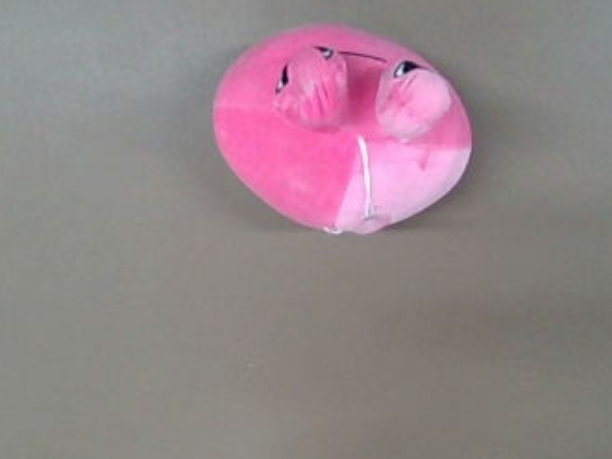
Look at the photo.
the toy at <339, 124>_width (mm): 187
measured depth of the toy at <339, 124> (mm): 468
